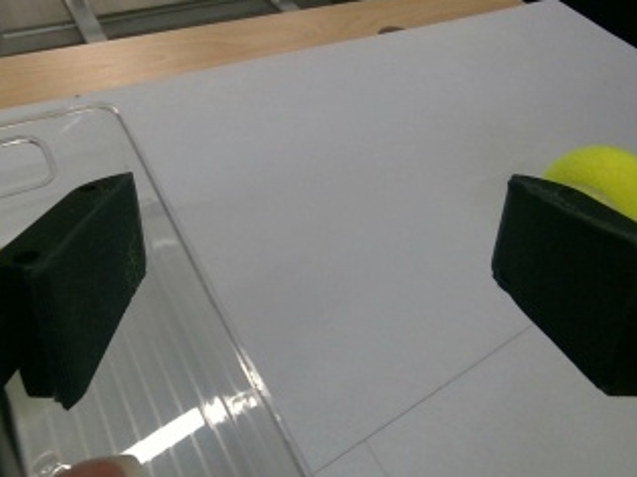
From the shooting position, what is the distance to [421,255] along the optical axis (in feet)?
0.925

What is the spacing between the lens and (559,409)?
237 mm

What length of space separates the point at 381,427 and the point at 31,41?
175.6 cm

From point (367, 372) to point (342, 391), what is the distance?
17 millimetres

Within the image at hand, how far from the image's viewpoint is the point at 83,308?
0.240ft

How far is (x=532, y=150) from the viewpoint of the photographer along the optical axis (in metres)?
0.376

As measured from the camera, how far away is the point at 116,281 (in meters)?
0.085

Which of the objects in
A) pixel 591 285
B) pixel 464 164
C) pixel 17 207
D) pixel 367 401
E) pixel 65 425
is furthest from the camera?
pixel 464 164

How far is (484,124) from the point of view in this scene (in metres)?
0.387

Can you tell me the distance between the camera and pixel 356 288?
257 mm

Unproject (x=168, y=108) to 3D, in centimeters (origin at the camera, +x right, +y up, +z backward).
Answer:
(-11.4, 9.9, -32.5)

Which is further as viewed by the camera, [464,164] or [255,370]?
[464,164]

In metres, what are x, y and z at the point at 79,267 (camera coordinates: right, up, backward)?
(-0.041, -0.005, -0.073)

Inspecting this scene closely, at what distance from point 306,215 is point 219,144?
8.6 cm

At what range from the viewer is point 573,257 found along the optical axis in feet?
0.263

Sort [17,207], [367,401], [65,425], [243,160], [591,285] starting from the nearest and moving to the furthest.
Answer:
[591,285] → [65,425] → [367,401] → [17,207] → [243,160]

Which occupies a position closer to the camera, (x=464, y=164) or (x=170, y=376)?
(x=170, y=376)

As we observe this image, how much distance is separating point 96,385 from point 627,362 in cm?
20.1

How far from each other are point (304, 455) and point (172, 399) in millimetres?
65

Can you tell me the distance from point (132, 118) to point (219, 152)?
0.072m

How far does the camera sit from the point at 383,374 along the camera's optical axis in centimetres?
22.7

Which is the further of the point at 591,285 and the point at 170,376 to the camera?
the point at 170,376

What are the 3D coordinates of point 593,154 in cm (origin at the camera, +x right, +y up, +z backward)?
(17.2, 5.3, -28.4)
